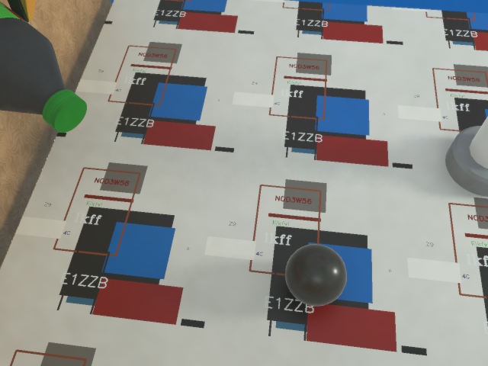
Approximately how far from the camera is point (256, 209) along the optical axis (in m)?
0.601

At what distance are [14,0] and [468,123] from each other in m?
0.583

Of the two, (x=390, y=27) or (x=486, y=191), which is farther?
(x=390, y=27)

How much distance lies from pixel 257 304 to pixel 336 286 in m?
0.097

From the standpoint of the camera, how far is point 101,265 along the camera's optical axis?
22.20 inches

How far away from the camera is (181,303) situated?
53.8cm

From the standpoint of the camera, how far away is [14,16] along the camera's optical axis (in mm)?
359

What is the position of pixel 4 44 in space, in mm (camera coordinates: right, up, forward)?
(-169, 98, 335)

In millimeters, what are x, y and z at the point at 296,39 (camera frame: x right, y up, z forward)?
(86, 233, 768)

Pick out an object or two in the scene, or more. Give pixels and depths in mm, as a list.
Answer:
- ball (316, 274): 485 mm

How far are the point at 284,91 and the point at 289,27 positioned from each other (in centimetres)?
14.5

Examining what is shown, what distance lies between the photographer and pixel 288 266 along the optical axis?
51.0cm

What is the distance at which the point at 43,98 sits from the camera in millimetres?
344

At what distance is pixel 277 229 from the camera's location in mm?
585

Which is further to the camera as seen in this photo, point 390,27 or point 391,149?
point 390,27

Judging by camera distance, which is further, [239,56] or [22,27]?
[239,56]

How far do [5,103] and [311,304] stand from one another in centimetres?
34.6

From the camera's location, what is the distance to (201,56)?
751mm
